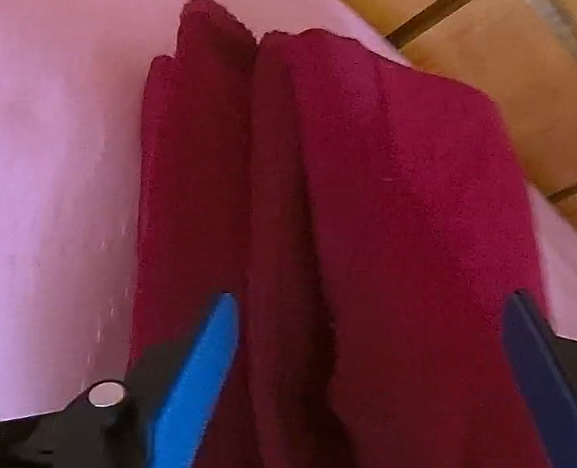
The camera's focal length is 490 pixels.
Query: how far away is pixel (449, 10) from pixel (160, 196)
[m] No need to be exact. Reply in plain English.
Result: It's about 0.40 meters.
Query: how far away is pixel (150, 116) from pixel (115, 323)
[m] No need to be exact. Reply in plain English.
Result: It's about 0.09 meters.
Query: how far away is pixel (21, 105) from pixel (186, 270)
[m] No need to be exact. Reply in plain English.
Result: It's about 0.09 meters.
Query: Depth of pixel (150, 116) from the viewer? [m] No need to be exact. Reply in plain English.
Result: 0.20 meters or so.
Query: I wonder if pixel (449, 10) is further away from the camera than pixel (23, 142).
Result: yep
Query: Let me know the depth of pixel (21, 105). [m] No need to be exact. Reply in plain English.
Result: I'd estimate 0.16 meters.
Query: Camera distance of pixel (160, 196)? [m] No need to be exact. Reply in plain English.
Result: Around 0.18 meters.
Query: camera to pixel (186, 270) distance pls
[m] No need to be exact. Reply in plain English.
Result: About 0.17 meters.
